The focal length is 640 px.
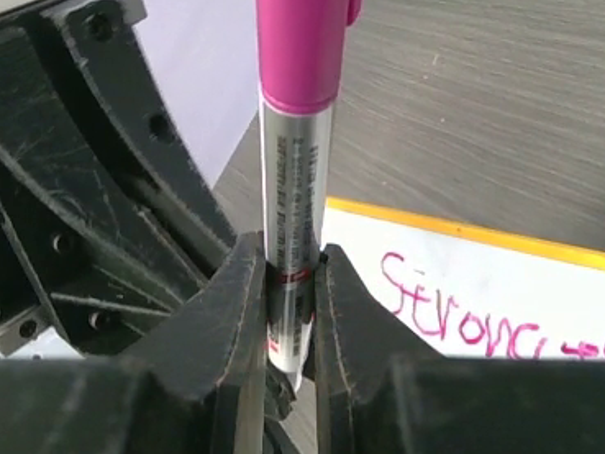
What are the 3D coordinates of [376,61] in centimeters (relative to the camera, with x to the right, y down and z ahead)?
(7.3, -16.3, 62.1)

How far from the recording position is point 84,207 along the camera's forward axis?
0.17 m

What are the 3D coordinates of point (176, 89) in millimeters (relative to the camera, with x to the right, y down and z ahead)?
(-150, -164, 754)

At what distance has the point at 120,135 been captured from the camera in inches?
7.13

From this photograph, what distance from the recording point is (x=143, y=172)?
0.600ft

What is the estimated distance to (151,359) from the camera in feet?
0.26

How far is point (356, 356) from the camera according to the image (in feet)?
0.26

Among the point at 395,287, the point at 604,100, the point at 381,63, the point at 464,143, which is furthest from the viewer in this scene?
the point at 381,63

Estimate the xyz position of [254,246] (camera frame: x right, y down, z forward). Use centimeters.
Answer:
(-1.0, 0.4, 13.2)

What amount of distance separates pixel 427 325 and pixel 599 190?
0.524 feet

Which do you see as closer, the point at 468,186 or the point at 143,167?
the point at 143,167

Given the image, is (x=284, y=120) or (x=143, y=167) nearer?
(x=284, y=120)

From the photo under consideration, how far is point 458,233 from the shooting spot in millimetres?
294

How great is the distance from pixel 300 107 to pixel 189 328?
3.6 cm

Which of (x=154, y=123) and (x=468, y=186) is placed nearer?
(x=154, y=123)

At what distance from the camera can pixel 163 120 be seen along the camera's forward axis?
7.43 inches

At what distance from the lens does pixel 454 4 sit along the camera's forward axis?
56.0 centimetres

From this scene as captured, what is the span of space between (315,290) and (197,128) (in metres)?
0.69

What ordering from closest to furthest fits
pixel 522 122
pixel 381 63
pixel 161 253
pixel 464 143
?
pixel 161 253
pixel 522 122
pixel 464 143
pixel 381 63

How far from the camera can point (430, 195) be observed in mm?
508

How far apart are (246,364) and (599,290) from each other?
198 millimetres

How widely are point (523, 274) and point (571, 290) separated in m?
0.02

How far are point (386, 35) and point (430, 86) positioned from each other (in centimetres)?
10.2
